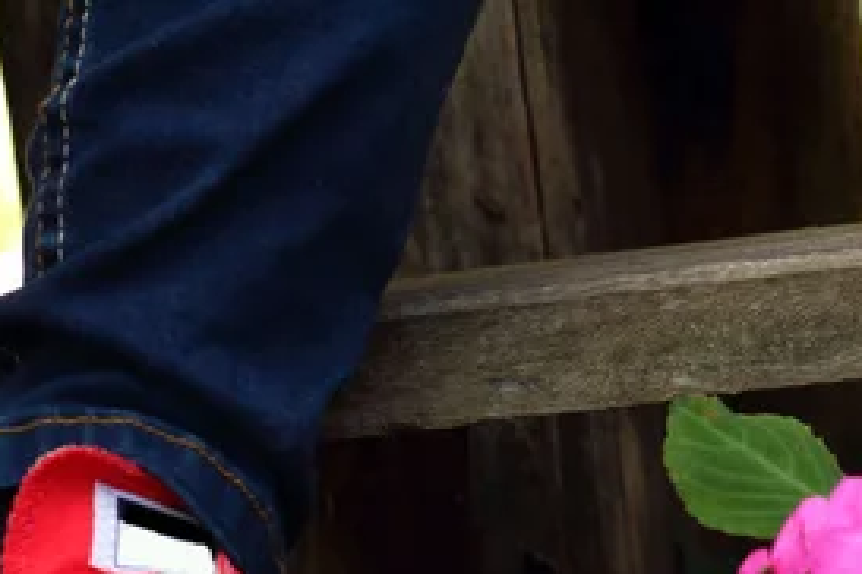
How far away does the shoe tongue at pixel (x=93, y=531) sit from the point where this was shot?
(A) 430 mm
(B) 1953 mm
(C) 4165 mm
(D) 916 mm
D
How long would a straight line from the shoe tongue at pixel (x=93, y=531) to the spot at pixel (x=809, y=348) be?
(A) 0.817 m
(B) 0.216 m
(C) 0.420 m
B
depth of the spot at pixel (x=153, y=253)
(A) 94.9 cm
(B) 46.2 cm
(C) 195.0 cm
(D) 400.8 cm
A
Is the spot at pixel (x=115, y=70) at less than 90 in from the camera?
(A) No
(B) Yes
B
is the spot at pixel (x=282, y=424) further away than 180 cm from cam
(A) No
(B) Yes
A
